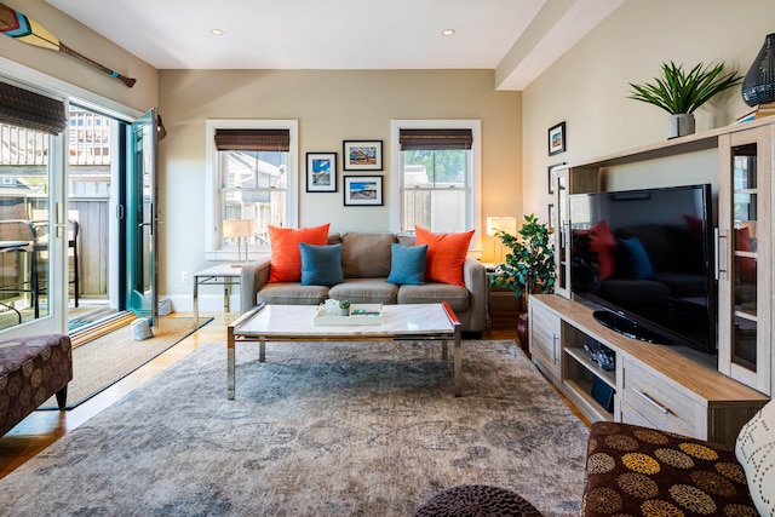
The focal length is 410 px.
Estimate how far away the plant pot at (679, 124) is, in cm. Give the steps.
Opposite edges: (667, 126), (695, 126)
Physical size: about 13.1 cm
Size in the image = 695 - 667 = 28 px
Distance = focal length * physical size / size in the image = 410 * 13.1 / 28 = 191.8 cm
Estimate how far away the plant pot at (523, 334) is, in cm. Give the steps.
Opposite edges: (524, 313), (525, 354)
Physical size: about 33.4 cm
Size in the image = sqrt((525 - 524)^2 + (354 - 313)^2) = 41 px
Distance = focal length * physical size / size in the image = 410 * 33.4 / 41 = 334.0 cm
